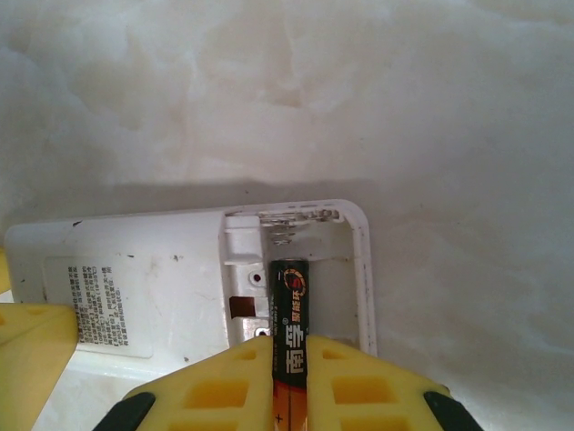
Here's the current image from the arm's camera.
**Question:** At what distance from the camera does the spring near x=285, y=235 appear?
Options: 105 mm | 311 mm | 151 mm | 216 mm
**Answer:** 105 mm

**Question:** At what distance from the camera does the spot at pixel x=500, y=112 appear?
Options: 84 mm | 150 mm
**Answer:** 84 mm

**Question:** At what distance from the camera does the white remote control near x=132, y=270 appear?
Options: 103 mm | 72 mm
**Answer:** 103 mm

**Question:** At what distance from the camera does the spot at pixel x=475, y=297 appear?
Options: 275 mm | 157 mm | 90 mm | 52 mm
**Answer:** 90 mm

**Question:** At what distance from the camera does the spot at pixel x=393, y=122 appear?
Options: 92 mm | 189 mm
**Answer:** 92 mm

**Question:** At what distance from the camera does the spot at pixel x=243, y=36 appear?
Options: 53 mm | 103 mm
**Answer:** 103 mm

